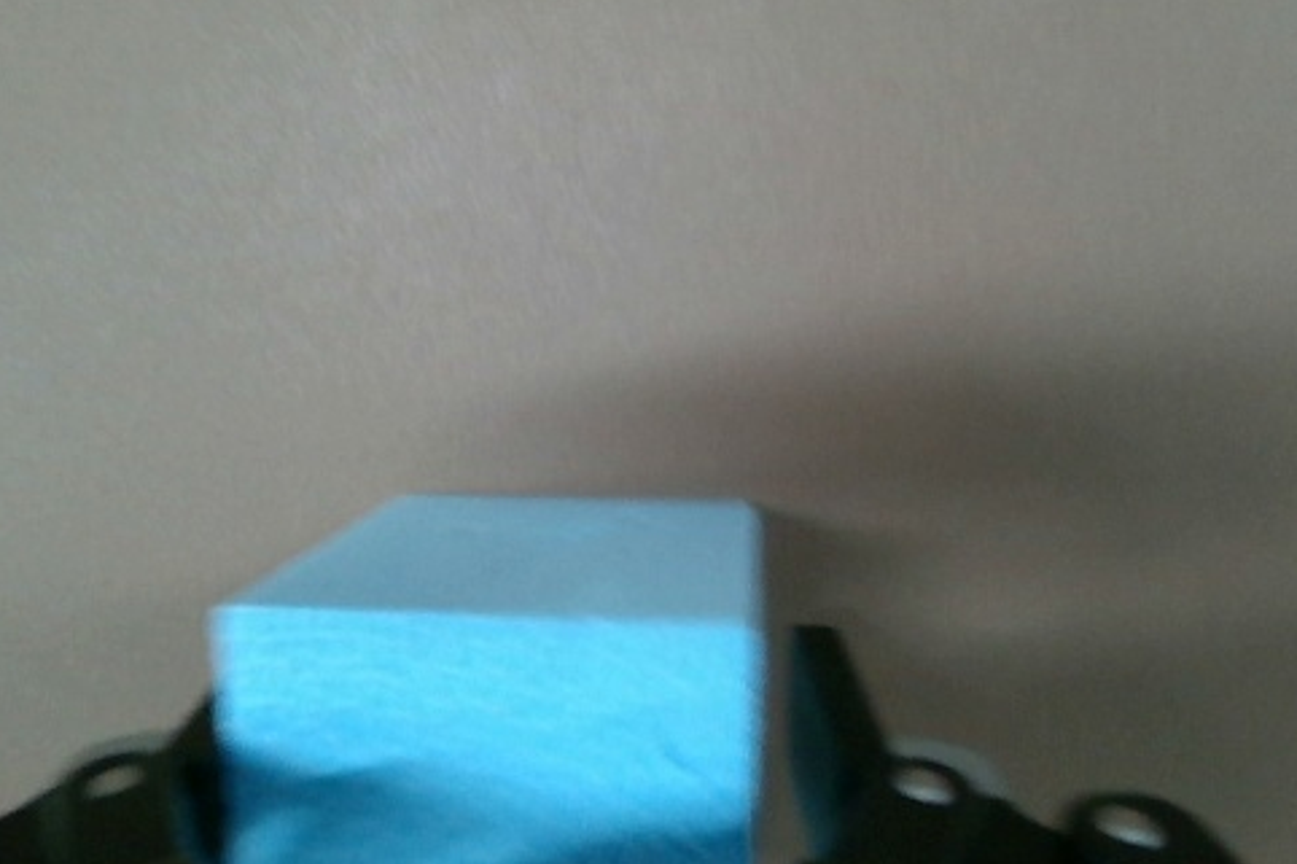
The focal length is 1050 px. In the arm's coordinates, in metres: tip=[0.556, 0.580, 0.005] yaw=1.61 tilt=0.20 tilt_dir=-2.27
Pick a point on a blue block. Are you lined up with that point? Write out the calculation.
Blue block: at (488, 714)
Where the gripper would land: (559, 665)
Offset right in the picture ≈ 0.003 m
Offset up in the picture ≈ 0.012 m (as if seen from straight overhead; perspective puts the point's pixel below the landing spot)
Picture right, in the arm's axes = (cos(yaw), sin(yaw)) = (cos(1.61), sin(1.61)) = (-0.039, 0.999)
Picture up, in the arm's axes = (-sin(yaw), cos(yaw)) = (-0.999, -0.039)
Move = offset right × picture right + offset up × picture up = 0.003 × (-0.039, 0.999) + 0.012 × (-0.999, -0.039) = (-0.012, 0.003) m
Goal = tip + move = (0.556, 0.580) + (-0.012, 0.003) = (0.544, 0.583) m
Length of the move = √((-0.012)² + 0.003²) = 0.012 m
Lined up (within 0.02 m)? 0.012 < 0.02, so yes
